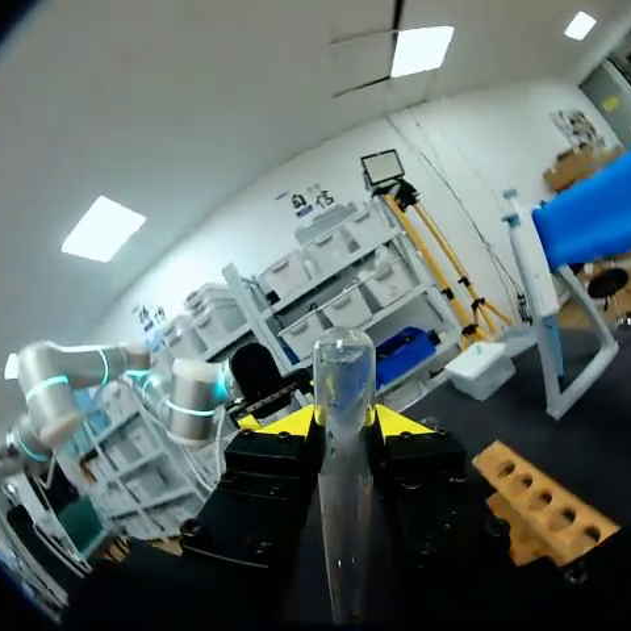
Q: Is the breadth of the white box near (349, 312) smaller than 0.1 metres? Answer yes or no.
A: no
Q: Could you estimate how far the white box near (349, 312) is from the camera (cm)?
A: Around 174.0 centimetres.
